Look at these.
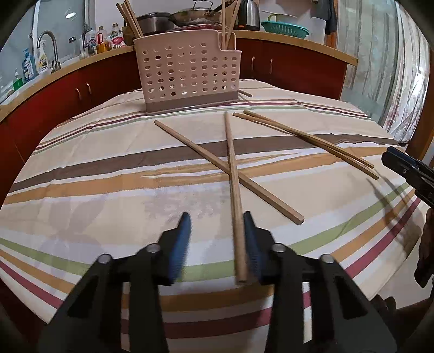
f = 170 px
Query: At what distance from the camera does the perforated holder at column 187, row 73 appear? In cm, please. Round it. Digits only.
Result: 24
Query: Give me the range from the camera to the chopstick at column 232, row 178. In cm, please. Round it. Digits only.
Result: 16
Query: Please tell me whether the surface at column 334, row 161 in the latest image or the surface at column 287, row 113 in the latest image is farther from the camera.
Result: surface at column 287, row 113 in the latest image
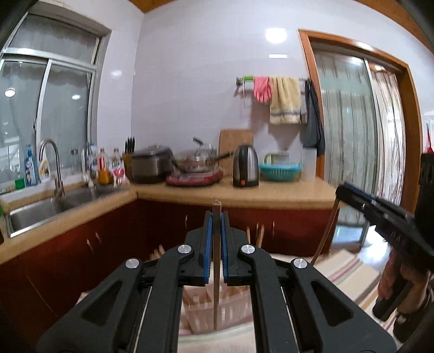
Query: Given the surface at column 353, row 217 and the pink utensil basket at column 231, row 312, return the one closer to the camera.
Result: pink utensil basket at column 231, row 312
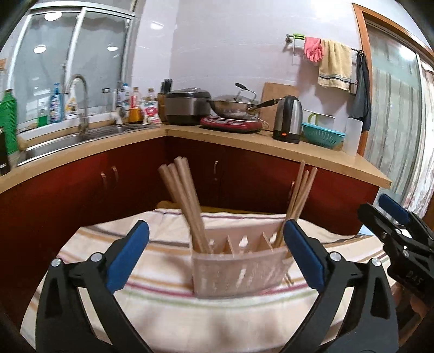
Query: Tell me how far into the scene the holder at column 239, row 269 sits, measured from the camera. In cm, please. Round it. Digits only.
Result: 21
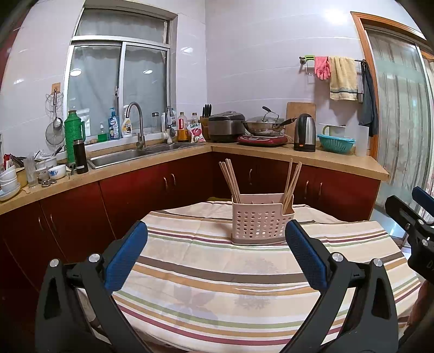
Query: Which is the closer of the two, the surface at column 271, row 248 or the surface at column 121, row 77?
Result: surface at column 271, row 248
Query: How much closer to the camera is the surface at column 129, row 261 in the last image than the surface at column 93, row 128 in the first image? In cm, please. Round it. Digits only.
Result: 18
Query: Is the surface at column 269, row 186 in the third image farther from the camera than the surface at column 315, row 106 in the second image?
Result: no
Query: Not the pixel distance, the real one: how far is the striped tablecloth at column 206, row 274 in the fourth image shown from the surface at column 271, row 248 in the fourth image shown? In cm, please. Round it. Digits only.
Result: 20
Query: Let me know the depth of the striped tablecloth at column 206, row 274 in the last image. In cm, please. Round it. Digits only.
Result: 37
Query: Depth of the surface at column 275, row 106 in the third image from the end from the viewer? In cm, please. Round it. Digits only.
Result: 106
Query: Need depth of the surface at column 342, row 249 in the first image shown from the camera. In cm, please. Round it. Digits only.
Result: 10
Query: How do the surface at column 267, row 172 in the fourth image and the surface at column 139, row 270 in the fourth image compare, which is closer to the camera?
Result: surface at column 139, row 270 in the fourth image
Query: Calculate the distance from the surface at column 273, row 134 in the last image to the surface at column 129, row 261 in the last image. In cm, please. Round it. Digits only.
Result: 117
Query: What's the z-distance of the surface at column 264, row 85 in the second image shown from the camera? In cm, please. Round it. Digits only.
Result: 101
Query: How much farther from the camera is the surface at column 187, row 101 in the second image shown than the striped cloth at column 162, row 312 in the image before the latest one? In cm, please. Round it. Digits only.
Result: 110
